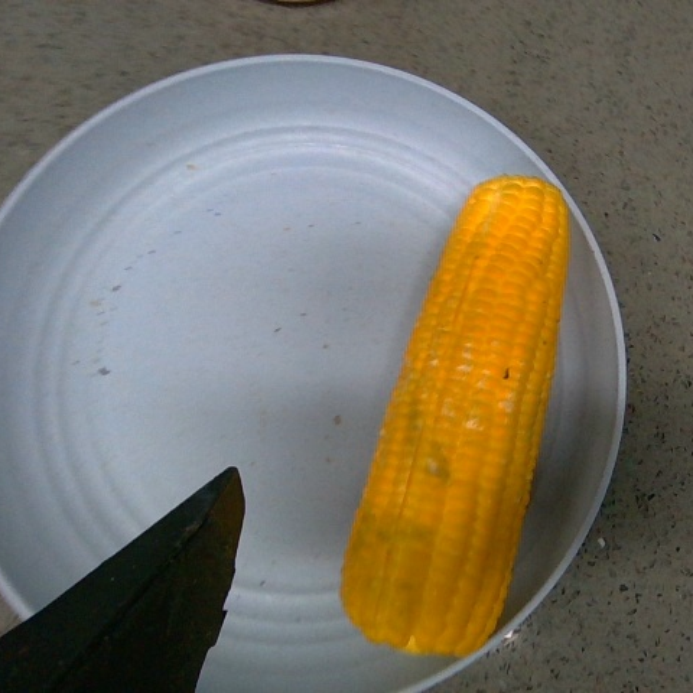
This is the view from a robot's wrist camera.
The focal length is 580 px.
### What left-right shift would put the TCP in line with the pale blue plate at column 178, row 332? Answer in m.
That's 0.10 m to the left.

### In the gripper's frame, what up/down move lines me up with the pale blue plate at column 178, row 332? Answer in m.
Shift 0.03 m down.

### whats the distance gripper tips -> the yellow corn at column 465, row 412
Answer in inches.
It's 3 in.

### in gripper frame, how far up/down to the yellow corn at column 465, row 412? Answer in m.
Shift 0.03 m down.

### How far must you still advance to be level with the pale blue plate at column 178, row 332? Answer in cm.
About 11 cm, forward only.

